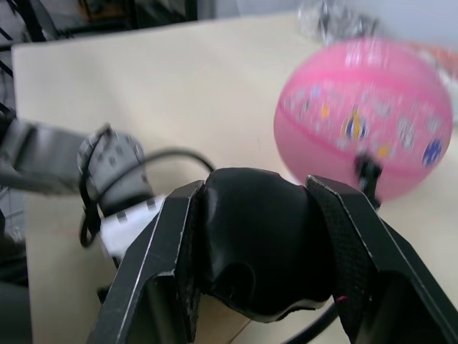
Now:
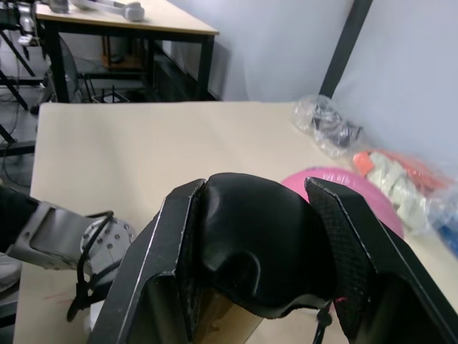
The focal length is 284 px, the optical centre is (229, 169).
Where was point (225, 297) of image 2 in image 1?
on the gripper
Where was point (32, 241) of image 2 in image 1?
[17, 163]
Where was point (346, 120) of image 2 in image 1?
[358, 13]
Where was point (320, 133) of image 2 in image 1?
[330, 35]
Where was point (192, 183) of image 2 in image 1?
on the gripper
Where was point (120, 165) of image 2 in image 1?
[112, 95]
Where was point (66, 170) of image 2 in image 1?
[54, 109]
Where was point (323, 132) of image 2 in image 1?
[332, 34]
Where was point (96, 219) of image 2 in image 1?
[90, 134]
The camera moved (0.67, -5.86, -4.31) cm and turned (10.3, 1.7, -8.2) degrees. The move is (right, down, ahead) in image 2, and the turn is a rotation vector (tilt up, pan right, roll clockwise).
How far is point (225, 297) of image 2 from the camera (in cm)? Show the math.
Match in image 1: it moves with the camera, so can't triangulate
Depth by eye ≈ 6.9 cm
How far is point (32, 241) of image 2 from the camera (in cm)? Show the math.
Match in image 1: (17, 163)
Lens distortion: small
Without the rotation = (17, 163) rotated by (-10.3, -1.7, 8.2) degrees = (2, 183)
Parallax in y = 183 - 241 = -58 px
Pixels from centre = 183 - 169 = 14 px
Depth = (focal length × move down - pixels from centre × move ahead) / parallax = (284 × (-5.86) - 14 × (-4.31)) / (-58) = (-1664.24 - (-60.34)) / (-58) = -1603.9 / (-58) = 27.7 cm
